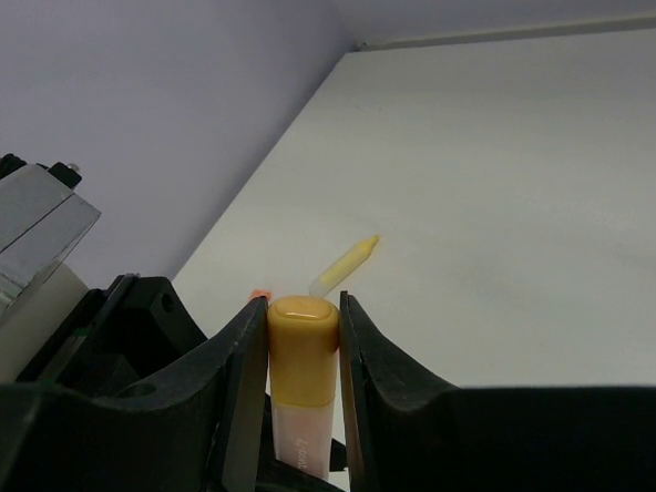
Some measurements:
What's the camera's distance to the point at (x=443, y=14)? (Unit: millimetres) about 663 mm
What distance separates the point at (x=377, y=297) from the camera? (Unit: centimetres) about 46.7 cm
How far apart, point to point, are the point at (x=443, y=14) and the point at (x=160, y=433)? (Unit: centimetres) about 74.3 cm
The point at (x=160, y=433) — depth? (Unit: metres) about 0.046 m
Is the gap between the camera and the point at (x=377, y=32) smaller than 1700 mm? yes
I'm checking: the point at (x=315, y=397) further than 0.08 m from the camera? yes
